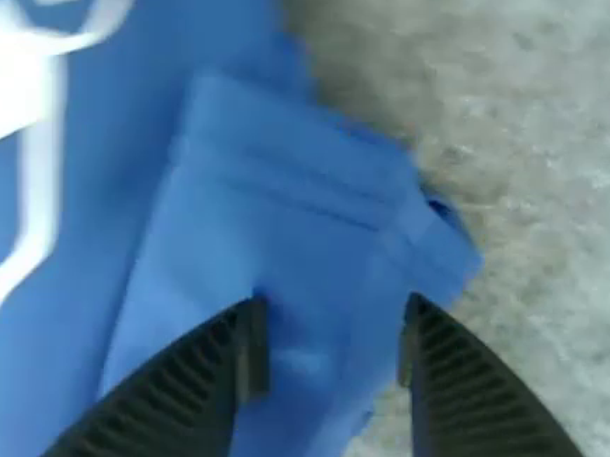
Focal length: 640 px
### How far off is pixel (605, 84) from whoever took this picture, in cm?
about 14.9 cm

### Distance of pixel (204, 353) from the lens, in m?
about 0.115 m

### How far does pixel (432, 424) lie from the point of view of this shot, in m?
about 0.094 m

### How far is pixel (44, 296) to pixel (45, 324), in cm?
about 0.7 cm

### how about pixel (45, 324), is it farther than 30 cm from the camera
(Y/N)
N

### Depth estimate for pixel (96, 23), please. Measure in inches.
about 5.5 in

